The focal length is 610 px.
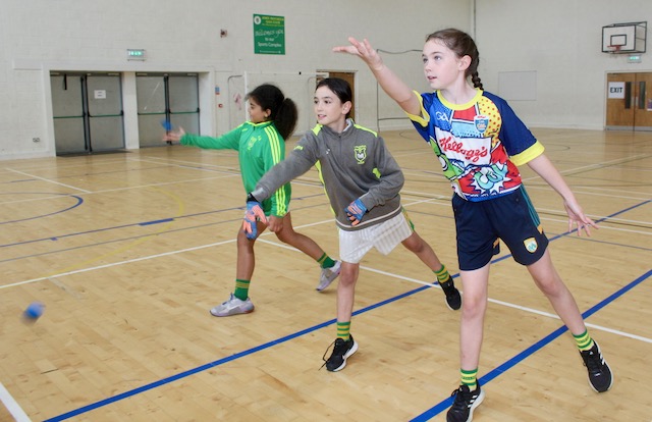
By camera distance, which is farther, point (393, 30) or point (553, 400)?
point (393, 30)

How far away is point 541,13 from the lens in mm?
24469

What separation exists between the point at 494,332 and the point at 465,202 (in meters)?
1.39

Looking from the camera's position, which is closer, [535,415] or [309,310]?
[535,415]

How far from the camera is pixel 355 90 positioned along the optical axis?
23.4m

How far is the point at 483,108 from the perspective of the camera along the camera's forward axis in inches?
103

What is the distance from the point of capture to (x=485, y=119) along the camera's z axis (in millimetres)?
2604

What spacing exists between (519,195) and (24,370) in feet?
9.18

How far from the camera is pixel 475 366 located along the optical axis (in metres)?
2.83

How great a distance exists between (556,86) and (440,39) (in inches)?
941

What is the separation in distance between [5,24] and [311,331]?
14.8m

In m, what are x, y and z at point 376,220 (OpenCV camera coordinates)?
(0.29, 0.06, 3.52)

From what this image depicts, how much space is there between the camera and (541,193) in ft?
30.5

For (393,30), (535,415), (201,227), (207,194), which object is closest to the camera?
(535,415)

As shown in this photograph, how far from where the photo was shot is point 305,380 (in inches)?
128

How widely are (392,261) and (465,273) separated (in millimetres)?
2818

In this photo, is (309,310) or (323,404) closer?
(323,404)

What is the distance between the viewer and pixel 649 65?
2188 centimetres

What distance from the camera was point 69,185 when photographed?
436 inches

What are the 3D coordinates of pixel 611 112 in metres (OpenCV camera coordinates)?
(10.83, -3.73, 23.16)

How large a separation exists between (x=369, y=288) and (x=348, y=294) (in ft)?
4.72

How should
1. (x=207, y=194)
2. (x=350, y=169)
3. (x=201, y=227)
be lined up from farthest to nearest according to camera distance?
(x=207, y=194) → (x=201, y=227) → (x=350, y=169)

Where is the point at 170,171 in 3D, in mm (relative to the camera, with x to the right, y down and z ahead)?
(-3263, -824, 12836)
